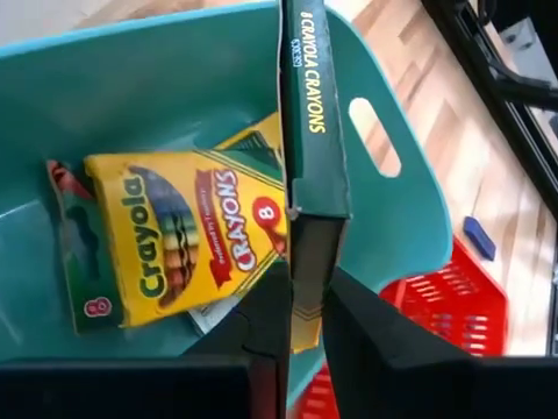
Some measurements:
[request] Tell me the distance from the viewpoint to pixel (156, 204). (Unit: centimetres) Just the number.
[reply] 16.4
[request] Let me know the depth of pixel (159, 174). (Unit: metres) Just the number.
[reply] 0.169
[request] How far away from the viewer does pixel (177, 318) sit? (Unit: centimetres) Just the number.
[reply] 17.1
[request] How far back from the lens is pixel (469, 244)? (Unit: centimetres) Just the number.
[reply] 35.6
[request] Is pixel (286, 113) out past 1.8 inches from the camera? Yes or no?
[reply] Yes
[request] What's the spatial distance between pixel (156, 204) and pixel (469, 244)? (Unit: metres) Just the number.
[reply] 0.304
